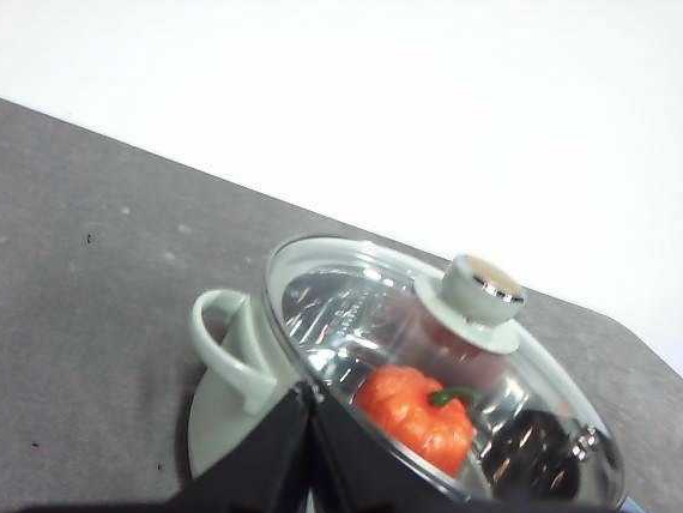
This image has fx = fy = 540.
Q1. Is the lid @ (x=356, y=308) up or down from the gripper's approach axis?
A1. Down

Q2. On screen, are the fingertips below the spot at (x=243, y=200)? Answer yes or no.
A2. Yes

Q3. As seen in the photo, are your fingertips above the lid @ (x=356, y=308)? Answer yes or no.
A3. No

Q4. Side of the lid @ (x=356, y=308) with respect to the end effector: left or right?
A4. Right

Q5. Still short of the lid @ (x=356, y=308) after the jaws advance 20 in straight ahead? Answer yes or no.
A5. No

